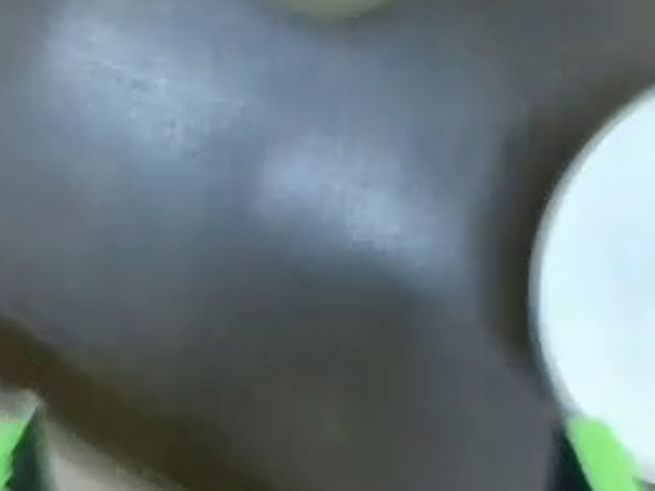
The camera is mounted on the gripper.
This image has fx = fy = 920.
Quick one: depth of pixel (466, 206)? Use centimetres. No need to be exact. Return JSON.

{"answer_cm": 28}

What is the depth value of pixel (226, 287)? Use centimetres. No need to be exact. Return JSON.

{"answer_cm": 28}

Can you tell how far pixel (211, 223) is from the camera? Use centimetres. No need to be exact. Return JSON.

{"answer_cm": 28}

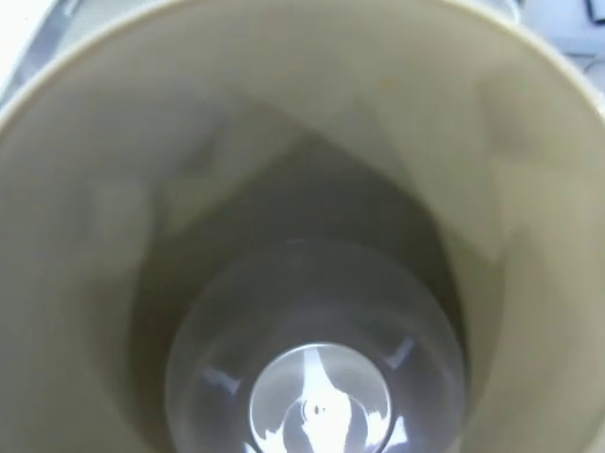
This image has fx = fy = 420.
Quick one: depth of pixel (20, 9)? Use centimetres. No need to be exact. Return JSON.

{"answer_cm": 67}

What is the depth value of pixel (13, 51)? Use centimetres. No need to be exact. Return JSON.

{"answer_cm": 57}

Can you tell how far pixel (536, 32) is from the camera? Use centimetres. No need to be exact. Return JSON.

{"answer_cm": 166}

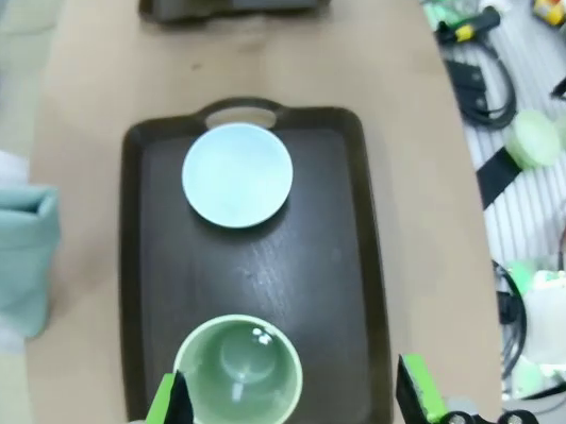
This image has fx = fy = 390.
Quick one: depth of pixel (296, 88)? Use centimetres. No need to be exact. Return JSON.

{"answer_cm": 49}

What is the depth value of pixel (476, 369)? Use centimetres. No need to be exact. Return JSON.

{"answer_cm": 41}

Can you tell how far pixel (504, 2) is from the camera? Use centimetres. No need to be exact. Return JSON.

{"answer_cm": 76}

